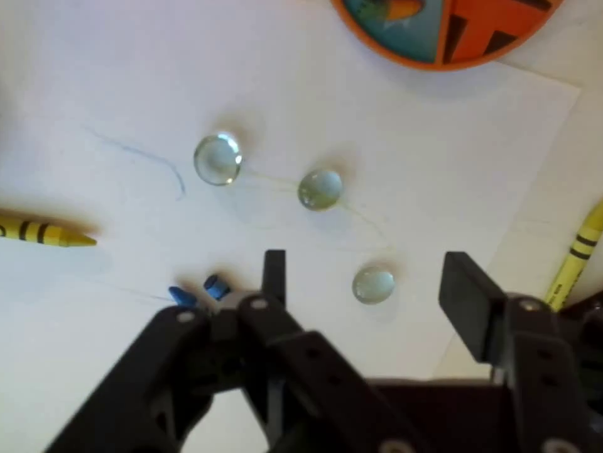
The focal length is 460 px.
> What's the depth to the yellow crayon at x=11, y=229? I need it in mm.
170
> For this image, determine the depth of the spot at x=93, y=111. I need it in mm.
164
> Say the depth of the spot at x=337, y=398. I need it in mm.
82
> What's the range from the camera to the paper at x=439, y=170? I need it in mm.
191
